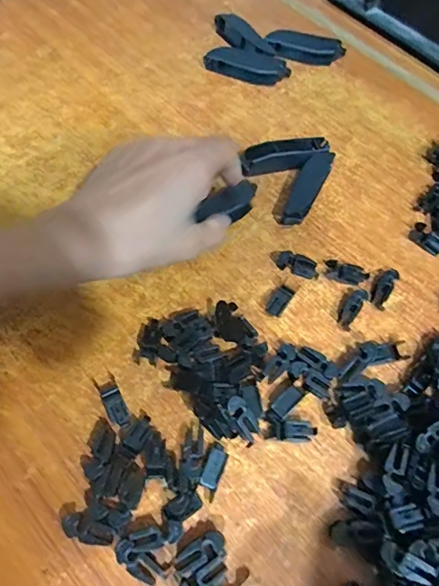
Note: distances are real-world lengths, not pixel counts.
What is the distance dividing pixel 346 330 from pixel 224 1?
1.219 feet

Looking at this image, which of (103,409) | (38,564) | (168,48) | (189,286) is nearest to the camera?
(38,564)

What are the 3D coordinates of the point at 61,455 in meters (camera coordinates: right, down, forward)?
(-0.088, 0.091, 0.245)

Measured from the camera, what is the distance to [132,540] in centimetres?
22.0

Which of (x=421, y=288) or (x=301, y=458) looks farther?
(x=421, y=288)

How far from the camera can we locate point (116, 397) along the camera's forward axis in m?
0.25

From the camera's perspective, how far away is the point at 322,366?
0.876 feet

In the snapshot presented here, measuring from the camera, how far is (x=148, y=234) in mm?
225

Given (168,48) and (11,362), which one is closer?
(11,362)

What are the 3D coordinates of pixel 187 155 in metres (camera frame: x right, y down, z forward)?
(-0.017, -0.074, 0.238)

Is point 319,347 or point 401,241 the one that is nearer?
point 319,347

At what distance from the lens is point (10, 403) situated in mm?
256

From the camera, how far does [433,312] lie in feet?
0.98

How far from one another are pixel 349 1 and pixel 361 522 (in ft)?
1.55

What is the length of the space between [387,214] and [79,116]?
260mm

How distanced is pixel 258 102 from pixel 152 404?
0.891 ft

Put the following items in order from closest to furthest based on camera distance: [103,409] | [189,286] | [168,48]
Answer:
[103,409], [189,286], [168,48]

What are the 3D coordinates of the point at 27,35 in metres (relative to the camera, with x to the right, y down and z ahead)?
(-0.175, -0.235, 0.401)

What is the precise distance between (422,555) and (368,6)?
465 mm

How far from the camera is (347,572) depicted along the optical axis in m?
0.23

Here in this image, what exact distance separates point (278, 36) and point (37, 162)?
24.8cm

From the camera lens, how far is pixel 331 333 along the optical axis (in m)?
0.29

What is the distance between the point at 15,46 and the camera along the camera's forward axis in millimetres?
393
